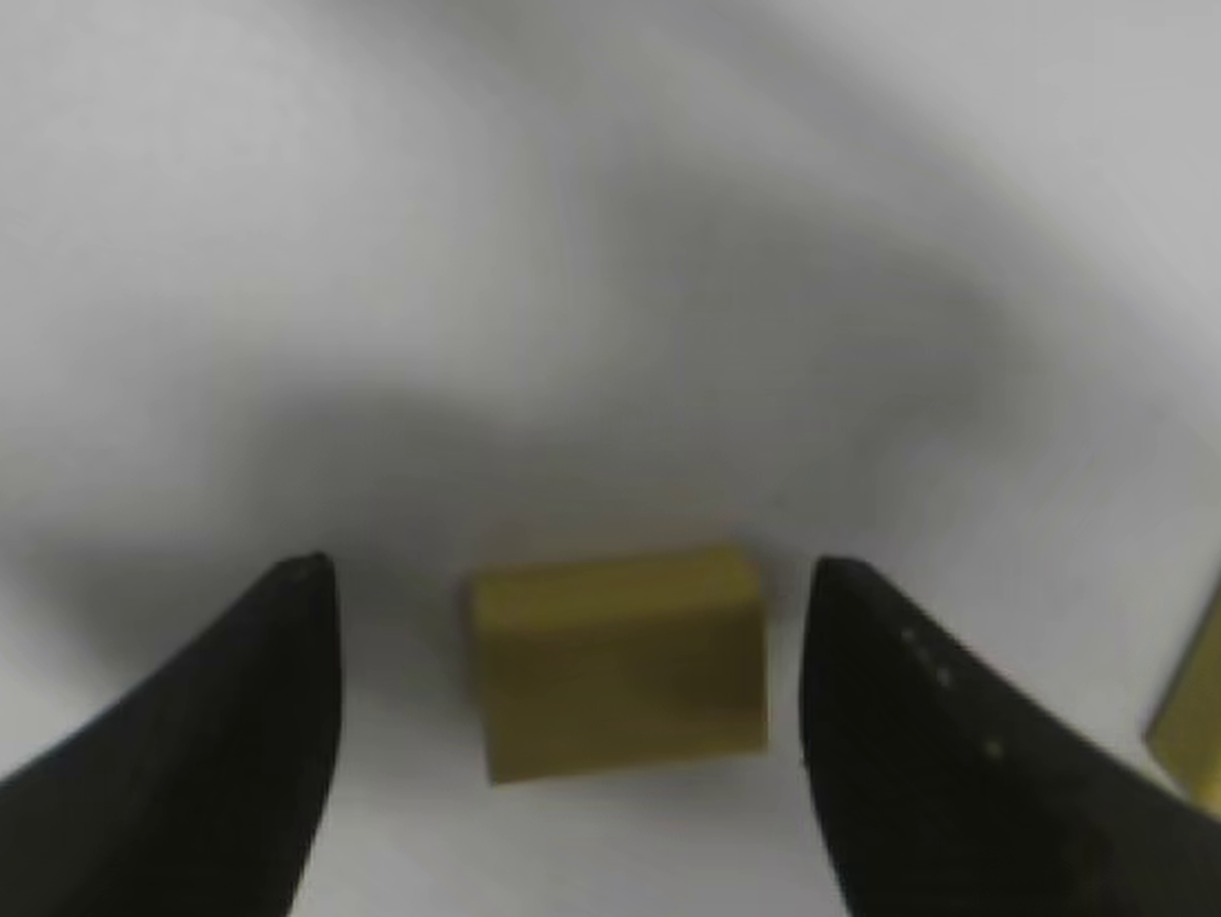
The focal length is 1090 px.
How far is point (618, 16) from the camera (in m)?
0.109
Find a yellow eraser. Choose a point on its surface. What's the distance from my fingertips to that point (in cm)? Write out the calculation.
Where the fingertips would meet: at (566, 634), depth: about 12.0 cm
Yellow eraser: at (618, 662), depth: about 11.9 cm
Forward = object depth - fingertip depth = 11.9 - 12.0 = -0.1 cm
Right of the fingertips: about 0.6 cm
Down from the fingertips: about 0.3 cm
Distance = sqrt(forward^2 + right^2 + down^2) = sqrt((-0.1)^2 + 0.6^2 + 0.3^2) = 0.7 cm
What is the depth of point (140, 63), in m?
0.105
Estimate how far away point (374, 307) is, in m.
0.115
